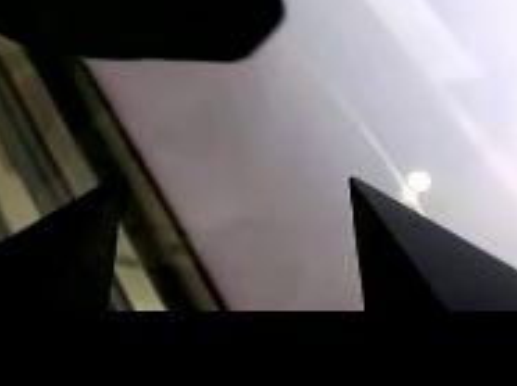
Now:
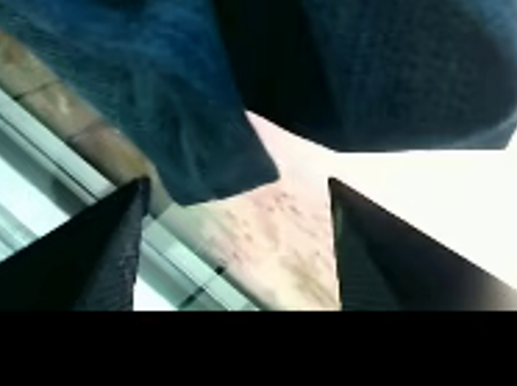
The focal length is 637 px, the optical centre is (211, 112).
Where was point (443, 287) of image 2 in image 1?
on the gripper
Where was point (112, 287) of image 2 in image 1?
on the gripper
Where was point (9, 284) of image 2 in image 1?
on the gripper
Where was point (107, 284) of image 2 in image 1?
on the gripper
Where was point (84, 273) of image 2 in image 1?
on the gripper
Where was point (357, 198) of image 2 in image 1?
on the gripper
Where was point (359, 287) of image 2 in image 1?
on the gripper
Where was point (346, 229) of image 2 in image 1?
on the gripper
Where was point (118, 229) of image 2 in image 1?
on the gripper
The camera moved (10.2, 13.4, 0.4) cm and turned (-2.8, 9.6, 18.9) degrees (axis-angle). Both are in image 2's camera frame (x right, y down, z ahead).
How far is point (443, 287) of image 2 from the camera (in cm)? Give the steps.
Match in image 1: it moves with the camera, so can't triangulate
Depth by eye ≈ 10.7 cm
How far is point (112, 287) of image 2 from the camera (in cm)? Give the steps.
Match in image 1: it moves with the camera, so can't triangulate
Depth by eye ≈ 13.5 cm
